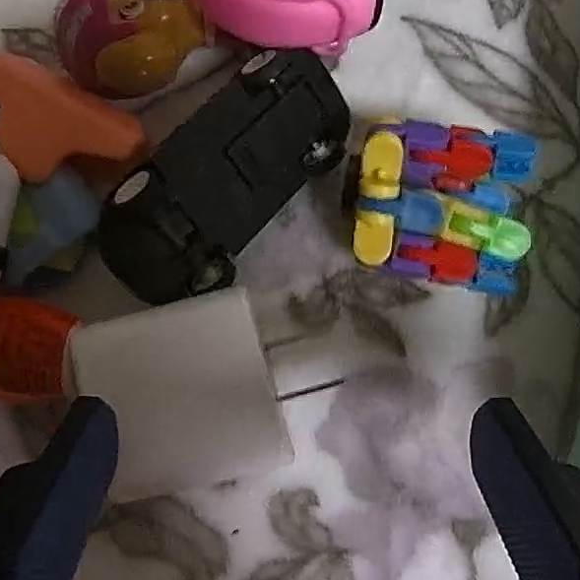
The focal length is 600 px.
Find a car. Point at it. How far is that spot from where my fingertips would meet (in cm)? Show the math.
Where the fingertips would meet: pixel (293, 416), depth ≈ 12.9 cm
Car: pixel (179, 219), depth ≈ 13.9 cm
Forward = object depth - fingertip depth = 13.9 - 12.9 = 1.0 cm
Right of the fingertips ≈ -2.6 cm
Down from the fingertips ≈ -4.4 cm
Distance = √(forward² + right² + down²) = √(1.0² + (-2.6)² + (-4.4)²) = 5.2 cm
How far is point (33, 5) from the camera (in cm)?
19.3
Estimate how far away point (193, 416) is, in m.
0.13
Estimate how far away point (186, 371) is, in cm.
12.9
